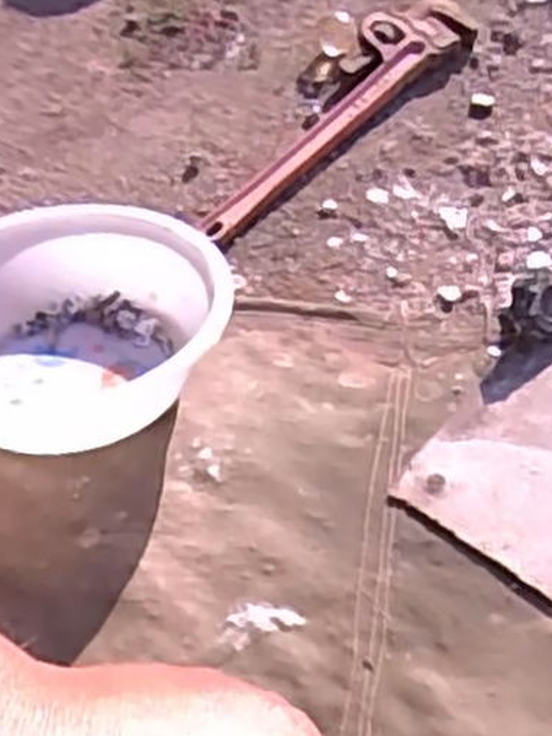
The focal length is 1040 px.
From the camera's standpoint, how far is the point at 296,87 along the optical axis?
1.06m

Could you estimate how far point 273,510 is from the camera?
74.5 centimetres

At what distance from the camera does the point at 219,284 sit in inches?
30.42

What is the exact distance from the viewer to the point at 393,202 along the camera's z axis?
3.101 ft

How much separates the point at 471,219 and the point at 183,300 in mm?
267

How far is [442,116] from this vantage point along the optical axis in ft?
3.32

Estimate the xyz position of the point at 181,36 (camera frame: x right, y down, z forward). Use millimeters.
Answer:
(-98, -348, 1123)

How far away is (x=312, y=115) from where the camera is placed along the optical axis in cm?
101.6

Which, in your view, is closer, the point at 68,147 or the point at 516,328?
the point at 516,328

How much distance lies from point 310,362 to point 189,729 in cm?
61.0

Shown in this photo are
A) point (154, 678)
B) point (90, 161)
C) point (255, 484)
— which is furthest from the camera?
point (90, 161)

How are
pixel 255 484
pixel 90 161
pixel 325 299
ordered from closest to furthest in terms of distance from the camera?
pixel 255 484
pixel 325 299
pixel 90 161

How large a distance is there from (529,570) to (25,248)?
1.580ft

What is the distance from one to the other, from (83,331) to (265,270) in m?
0.17

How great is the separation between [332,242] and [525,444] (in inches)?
10.82

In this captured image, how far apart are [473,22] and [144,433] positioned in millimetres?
570

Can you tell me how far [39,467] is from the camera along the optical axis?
785 mm

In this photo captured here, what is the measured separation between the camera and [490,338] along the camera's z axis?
0.83 m

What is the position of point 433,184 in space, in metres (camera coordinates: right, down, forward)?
(0.146, -0.168, 0.956)

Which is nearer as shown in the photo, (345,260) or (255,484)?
(255,484)

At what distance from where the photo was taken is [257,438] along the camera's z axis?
78.7 cm

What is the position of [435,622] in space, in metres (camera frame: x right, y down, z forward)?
(0.107, 0.170, 0.682)
